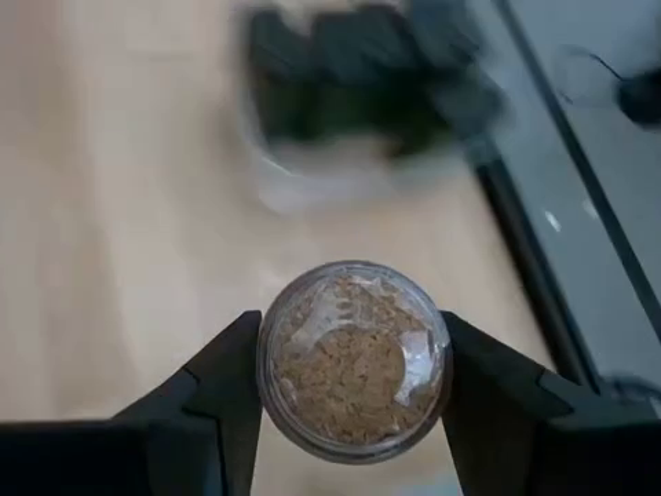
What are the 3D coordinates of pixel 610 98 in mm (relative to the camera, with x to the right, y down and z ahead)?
(1093, -584, 1801)

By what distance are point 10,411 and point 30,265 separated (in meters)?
0.088

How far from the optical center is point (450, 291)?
1.162ft

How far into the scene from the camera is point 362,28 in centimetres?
29.4

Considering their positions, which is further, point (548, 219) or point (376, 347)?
point (548, 219)

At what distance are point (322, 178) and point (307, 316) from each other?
280 millimetres

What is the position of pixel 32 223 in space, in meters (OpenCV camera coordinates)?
(-0.196, -0.016, 0.281)

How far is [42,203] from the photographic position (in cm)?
28.6

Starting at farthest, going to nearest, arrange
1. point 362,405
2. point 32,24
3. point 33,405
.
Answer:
point 32,24 > point 33,405 > point 362,405

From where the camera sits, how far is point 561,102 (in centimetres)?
171.0

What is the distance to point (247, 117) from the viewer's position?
335 millimetres

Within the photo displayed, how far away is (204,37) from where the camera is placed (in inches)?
14.14

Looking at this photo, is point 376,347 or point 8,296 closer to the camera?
point 376,347

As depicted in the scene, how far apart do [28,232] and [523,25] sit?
6.484 feet

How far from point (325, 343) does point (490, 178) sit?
35.4 centimetres

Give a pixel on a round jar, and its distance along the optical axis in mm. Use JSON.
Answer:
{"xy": [353, 361], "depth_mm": 78}

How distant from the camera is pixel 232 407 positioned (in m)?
0.069

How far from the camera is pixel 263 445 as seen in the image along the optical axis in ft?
0.924
